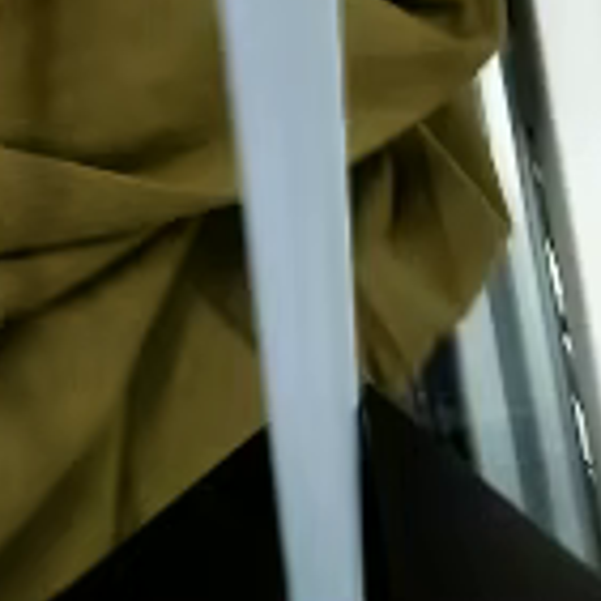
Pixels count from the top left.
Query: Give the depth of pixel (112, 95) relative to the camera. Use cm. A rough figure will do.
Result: 19
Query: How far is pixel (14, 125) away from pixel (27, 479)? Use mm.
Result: 71
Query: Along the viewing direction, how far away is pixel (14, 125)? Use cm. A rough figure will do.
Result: 19
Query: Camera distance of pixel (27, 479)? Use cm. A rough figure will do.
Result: 21
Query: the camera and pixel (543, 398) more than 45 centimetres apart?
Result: no
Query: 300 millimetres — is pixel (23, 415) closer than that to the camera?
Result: yes
